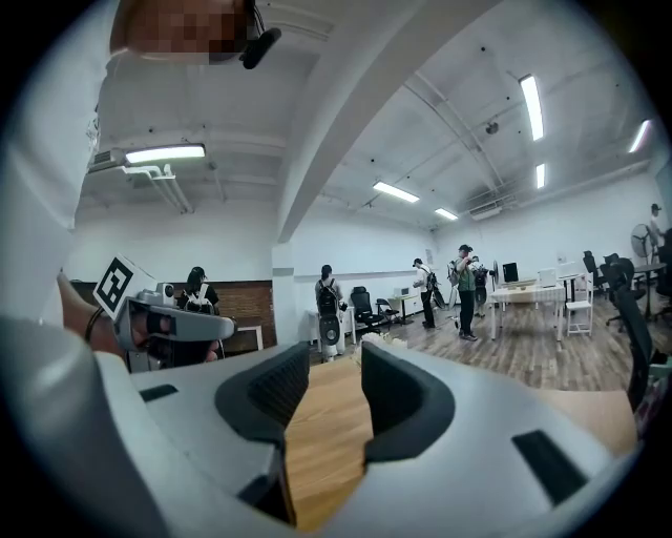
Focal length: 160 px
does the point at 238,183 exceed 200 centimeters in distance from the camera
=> yes
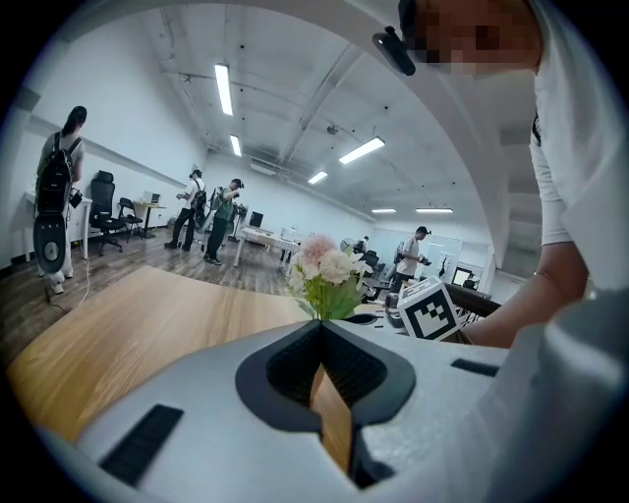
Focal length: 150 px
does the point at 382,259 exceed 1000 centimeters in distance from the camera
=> no
